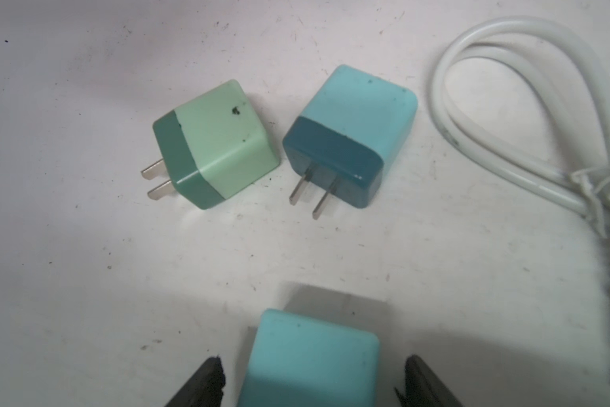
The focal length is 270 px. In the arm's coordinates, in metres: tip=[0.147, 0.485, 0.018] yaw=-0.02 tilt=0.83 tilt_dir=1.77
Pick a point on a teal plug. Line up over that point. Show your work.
Teal plug: at (308, 378)
Where the gripper would land: (310, 369)
Error right in the image ≈ 0.003 m
Error up in the image ≈ 0.000 m
Image right, in the arm's axes = (cos(yaw), sin(yaw)) = (cos(-0.02), sin(-0.02)) = (1.000, -0.020)
Image up, in the arm's axes = (-sin(yaw), cos(yaw)) = (0.020, 1.000)
Move = error right × image right + error up × image up = 0.003 × (1.000, -0.020) + 0.000 × (0.020, 1.000) = (0.003, 0.000) m
Goal = tip + move = (0.147, 0.485) + (0.003, 0.000) = (0.150, 0.485) m
Distance to move = √(0.003² + 0.000²) = 0.003 m
Lined up to begin with (within 0.02 m)? 0.003 < 0.02, so yes
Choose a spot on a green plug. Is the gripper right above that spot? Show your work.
Green plug: at (218, 148)
Where the gripper would land: (310, 369)
Error right in the image ≈ -0.036 m
Error up in the image ≈ 0.079 m
Image right, in the arm's axes = (cos(yaw), sin(yaw)) = (cos(-0.02), sin(-0.02)) = (1.000, -0.020)
Image up, in the arm's axes = (-sin(yaw), cos(yaw)) = (0.020, 1.000)
Move = error right × image right + error up × image up = -0.036 × (1.000, -0.020) + 0.079 × (0.020, 1.000) = (-0.034, 0.080) m
Goal = tip + move = (0.147, 0.485) + (-0.034, 0.080) = (0.113, 0.565) m
Distance to move = √((-0.034)² + 0.080²) = 0.087 m
Lined up (within 0.02 m)? 0.087 ≥ 0.02, so no
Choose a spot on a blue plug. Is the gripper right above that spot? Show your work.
Blue plug: at (348, 135)
Where the gripper would land: (310, 369)
Error right in the image ≈ 0.019 m
Error up in the image ≈ 0.078 m
Image right, in the arm's axes = (cos(yaw), sin(yaw)) = (cos(-0.02), sin(-0.02)) = (1.000, -0.020)
Image up, in the arm's axes = (-sin(yaw), cos(yaw)) = (0.020, 1.000)
Move = error right × image right + error up × image up = 0.019 × (1.000, -0.020) + 0.078 × (0.020, 1.000) = (0.021, 0.078) m
Goal = tip + move = (0.147, 0.485) + (0.021, 0.078) = (0.168, 0.563) m
Distance to move = √(0.021² + 0.078²) = 0.081 m
Lined up (within 0.02 m)? 0.081 ≥ 0.02, so no
